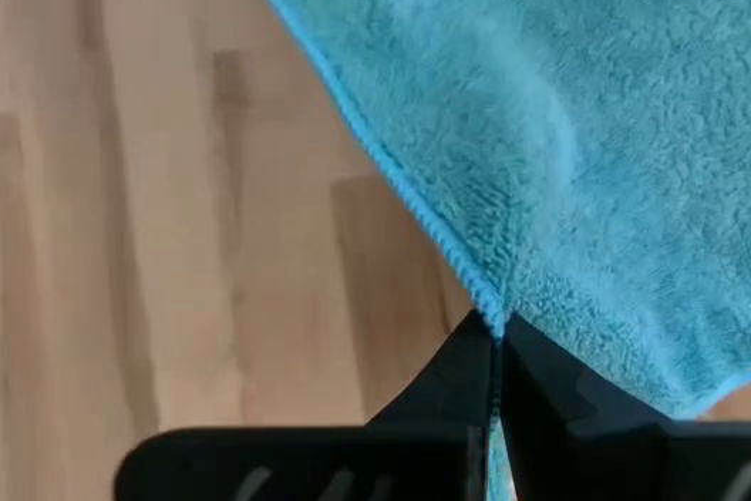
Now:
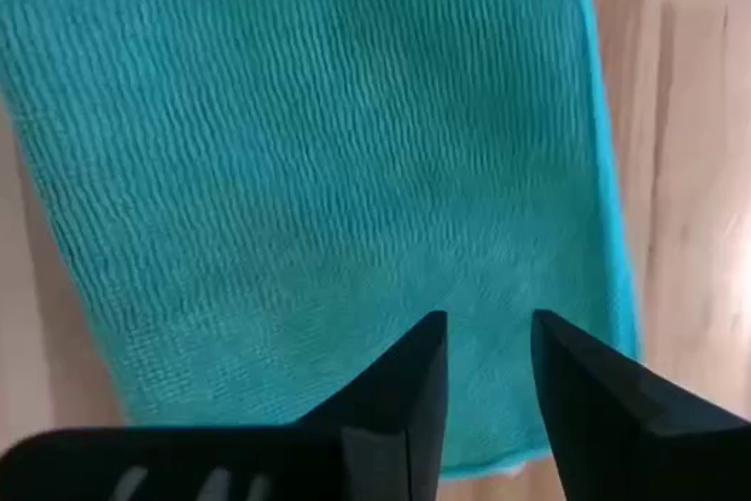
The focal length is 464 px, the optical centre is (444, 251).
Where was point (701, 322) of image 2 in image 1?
out of view
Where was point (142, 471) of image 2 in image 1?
on the gripper
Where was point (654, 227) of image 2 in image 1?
out of view
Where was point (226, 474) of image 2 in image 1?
on the gripper
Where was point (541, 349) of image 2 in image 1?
on the gripper
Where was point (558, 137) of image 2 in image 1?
out of view
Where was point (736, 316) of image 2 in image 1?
out of view
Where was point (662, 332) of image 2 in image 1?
out of view
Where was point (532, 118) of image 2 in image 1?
out of view
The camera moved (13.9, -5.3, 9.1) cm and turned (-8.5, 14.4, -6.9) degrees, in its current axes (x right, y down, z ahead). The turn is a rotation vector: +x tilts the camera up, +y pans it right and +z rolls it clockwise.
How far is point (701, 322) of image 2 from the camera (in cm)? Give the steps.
Match in image 1: out of view, so can't triangulate
Depth ~ 16.4 cm
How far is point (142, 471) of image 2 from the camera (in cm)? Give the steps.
Match in image 1: it moves with the camera, so can't triangulate
Depth ~ 3.6 cm
